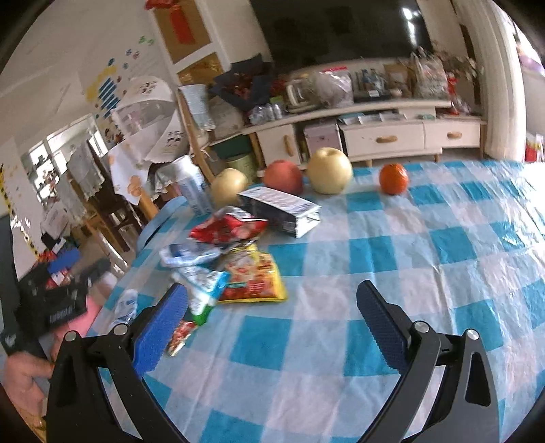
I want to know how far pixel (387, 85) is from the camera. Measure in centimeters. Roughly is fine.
104

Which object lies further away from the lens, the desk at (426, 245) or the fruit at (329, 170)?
fruit

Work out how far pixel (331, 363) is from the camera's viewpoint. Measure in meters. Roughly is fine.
0.15

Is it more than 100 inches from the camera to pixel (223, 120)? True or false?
False.

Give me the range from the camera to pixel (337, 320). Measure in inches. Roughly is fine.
7

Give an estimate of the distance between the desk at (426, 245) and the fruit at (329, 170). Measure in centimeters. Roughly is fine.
19

